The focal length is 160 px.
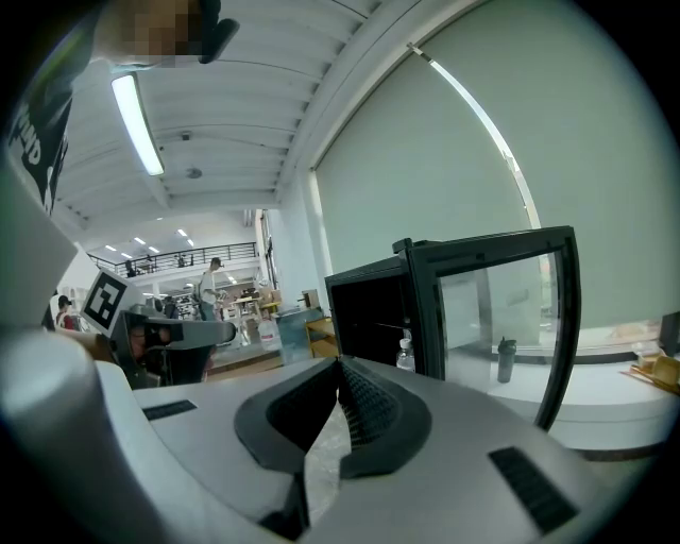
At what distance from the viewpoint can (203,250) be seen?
178.60 inches

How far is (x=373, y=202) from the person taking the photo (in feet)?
4.36

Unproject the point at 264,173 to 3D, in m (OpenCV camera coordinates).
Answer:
(-1.313, -1.716, 2.366)

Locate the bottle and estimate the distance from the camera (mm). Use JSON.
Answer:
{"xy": [404, 357], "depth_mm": 416}

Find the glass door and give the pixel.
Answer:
(499,313)

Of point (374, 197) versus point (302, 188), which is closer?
point (374, 197)

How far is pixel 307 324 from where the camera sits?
164.9 cm

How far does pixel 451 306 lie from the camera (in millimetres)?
204

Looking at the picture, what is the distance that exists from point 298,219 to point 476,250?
2.33 meters

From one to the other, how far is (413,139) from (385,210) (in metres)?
0.59

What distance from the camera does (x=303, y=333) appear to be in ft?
5.52

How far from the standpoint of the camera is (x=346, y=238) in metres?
1.72

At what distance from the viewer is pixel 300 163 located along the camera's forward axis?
6.544 ft

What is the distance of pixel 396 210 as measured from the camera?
3.777 ft

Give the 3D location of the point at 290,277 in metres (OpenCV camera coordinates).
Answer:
(-0.927, 0.091, 2.929)

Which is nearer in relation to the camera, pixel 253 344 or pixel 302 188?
pixel 302 188

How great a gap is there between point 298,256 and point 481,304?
2.39 metres

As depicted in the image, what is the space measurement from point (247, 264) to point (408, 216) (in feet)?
18.58
